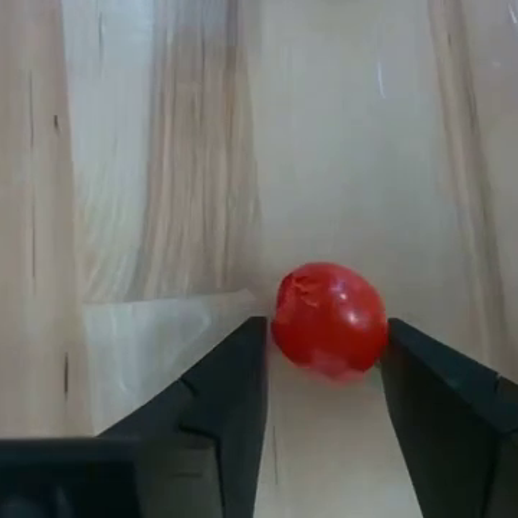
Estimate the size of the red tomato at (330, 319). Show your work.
True size ≈ 2.4 cm
Opposite edges: (276, 299), (387, 340)
Size in the image = √((387 − 276)² + (340 − 299)²) = 118 px
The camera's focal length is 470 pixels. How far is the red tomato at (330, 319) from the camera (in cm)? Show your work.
Depth = focal length × true size ÷ size in the image = 470 × 2.4 ÷ 118 = 9.6 cm
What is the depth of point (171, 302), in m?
0.103
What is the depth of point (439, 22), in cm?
11.2
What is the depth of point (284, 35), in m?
0.110
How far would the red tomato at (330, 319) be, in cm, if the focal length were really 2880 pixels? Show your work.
Depth = focal length × true size ÷ size in the image = 2880 × 2.4 ÷ 118 = 58.6 cm
